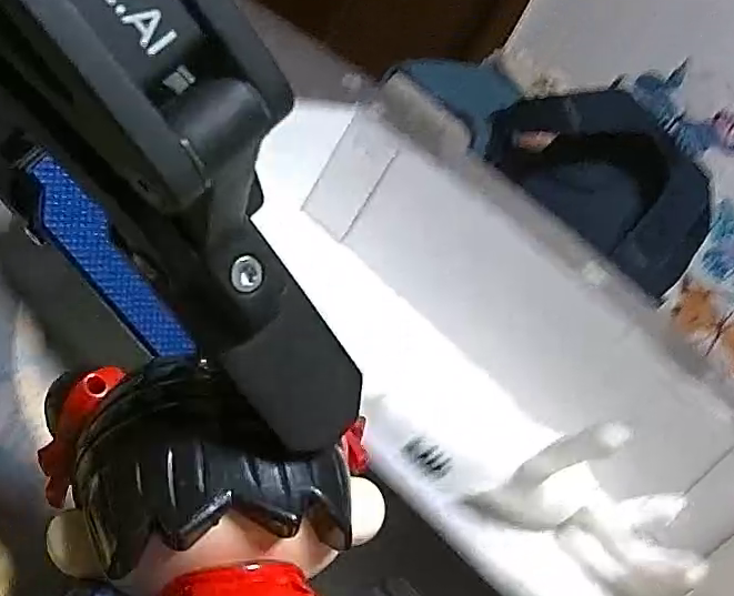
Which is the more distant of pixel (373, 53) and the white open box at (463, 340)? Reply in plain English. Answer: My answer is pixel (373, 53).
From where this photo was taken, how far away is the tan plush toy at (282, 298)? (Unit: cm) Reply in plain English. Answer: I don't see a tan plush toy.
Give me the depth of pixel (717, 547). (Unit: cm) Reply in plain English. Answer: Roughly 32.8 cm from the viewpoint.
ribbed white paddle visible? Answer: No
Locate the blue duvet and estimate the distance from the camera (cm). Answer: I'd need a view that shows the blue duvet, and this one doesn't.
